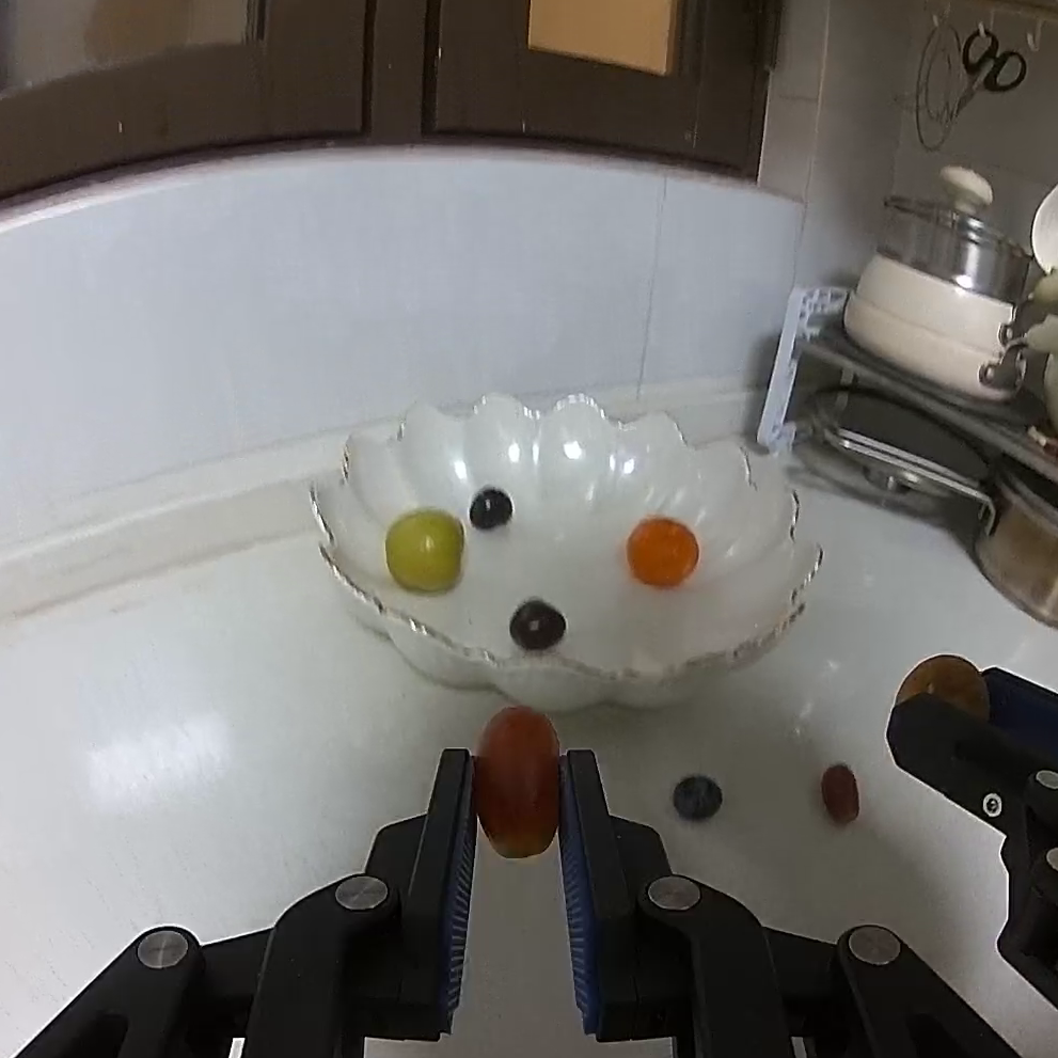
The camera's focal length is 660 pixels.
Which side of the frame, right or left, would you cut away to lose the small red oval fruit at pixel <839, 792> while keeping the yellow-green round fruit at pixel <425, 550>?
right
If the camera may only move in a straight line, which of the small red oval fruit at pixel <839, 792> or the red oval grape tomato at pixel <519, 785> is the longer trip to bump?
the small red oval fruit
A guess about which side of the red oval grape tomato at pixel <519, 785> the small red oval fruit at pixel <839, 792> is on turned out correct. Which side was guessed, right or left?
right
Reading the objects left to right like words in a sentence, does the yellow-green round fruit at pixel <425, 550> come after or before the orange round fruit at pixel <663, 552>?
before
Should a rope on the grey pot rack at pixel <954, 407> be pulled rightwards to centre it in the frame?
no
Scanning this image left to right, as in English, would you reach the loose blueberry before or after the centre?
after
